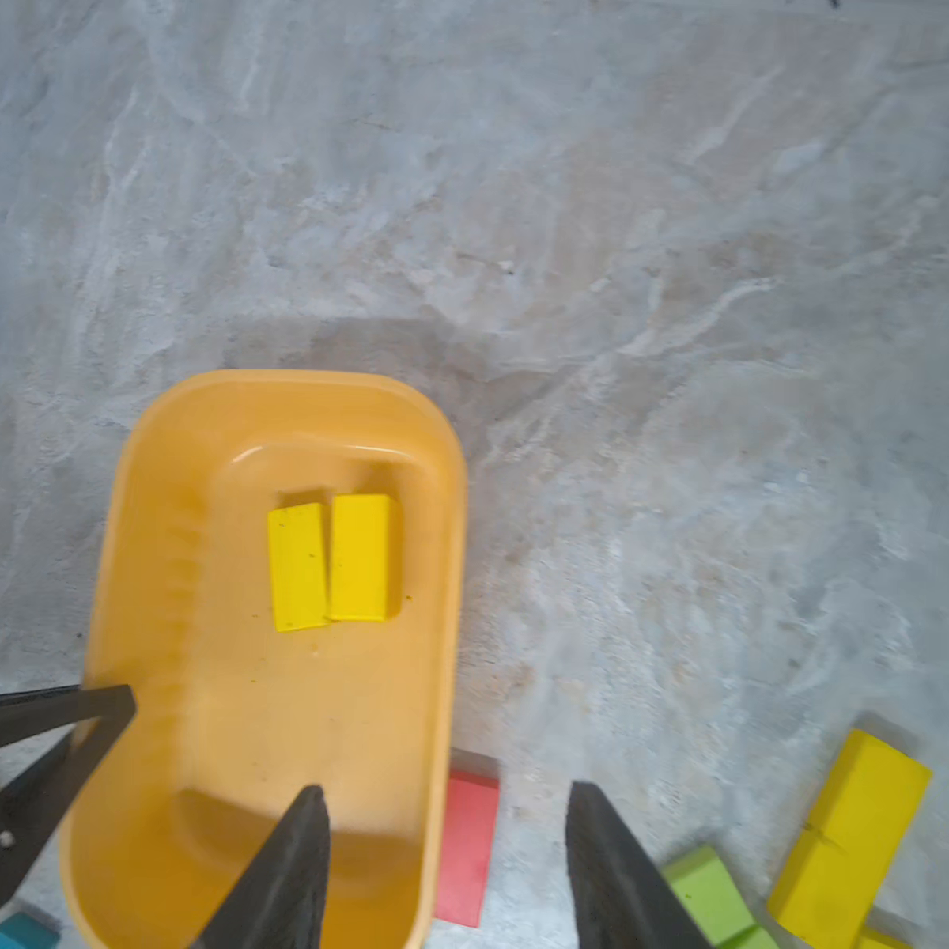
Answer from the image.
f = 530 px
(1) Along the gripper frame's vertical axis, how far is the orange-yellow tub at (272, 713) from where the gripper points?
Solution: down: 14.0 cm
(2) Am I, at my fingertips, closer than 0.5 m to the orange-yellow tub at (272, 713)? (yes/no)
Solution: yes
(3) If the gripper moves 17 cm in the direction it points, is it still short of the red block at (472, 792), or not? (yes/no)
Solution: no
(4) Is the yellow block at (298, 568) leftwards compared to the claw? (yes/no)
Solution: yes
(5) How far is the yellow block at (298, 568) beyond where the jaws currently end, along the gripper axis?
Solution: 17.5 cm
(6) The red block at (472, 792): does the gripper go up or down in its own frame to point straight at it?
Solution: down
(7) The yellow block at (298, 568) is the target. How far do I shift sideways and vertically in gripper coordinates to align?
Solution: left: 8.4 cm, down: 7.2 cm
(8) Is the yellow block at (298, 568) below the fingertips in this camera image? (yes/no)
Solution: no
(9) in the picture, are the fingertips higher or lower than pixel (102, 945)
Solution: higher
